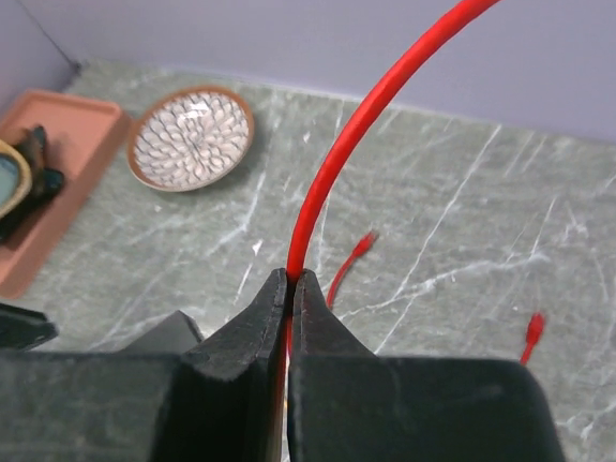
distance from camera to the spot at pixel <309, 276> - 136 mm
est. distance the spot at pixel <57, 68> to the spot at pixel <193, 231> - 518 mm
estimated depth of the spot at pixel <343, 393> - 32 mm
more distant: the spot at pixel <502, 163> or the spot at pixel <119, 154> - the spot at pixel <119, 154>
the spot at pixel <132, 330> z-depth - 557 mm
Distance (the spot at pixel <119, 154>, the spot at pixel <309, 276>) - 666 mm
